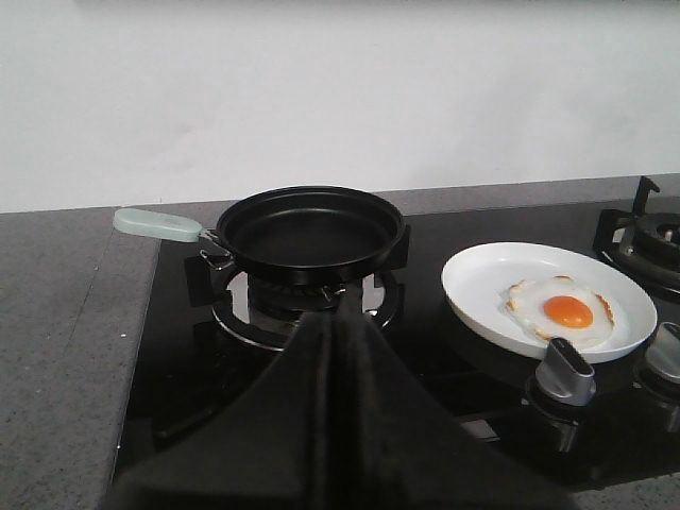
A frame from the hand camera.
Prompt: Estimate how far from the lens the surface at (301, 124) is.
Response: Roughly 70.7 cm.

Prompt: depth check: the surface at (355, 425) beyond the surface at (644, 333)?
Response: No.

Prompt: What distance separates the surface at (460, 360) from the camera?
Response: Roughly 42.8 cm.

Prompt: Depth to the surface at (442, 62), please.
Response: Roughly 71.0 cm.

